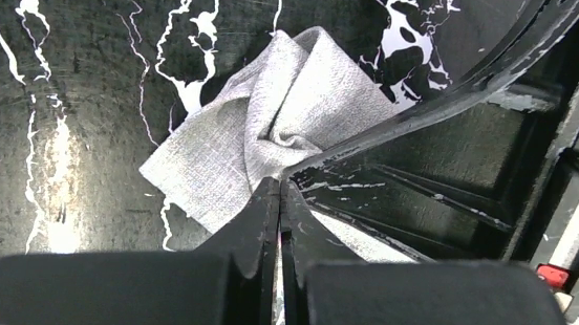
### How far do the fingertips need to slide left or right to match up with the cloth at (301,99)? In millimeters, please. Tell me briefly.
Best guess: 7 millimeters right.

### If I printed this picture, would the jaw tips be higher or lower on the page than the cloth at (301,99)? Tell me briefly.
The jaw tips are lower in the picture.

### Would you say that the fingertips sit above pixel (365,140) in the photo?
No.

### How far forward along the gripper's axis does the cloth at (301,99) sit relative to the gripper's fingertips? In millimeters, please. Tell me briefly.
38 millimeters forward.

